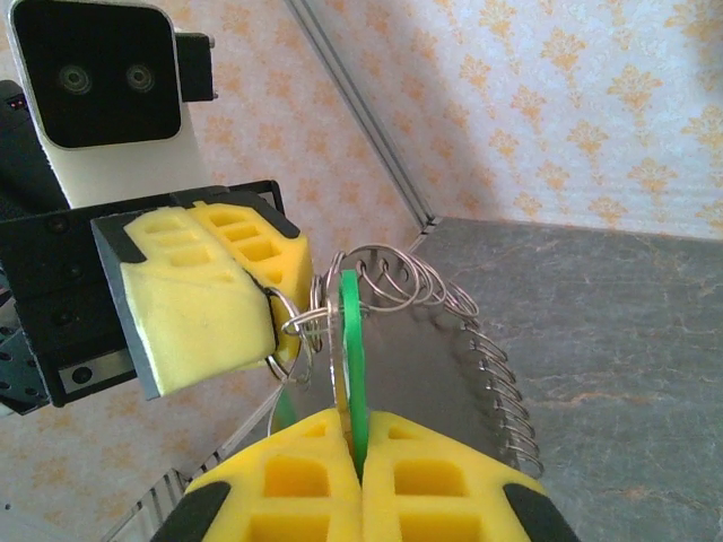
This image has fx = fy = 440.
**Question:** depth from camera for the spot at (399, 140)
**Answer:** Approximately 905 millimeters.

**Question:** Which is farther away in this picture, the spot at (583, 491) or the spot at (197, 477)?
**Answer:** The spot at (197, 477).

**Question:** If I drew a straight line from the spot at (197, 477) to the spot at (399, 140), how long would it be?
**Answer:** Approximately 749 millimeters.

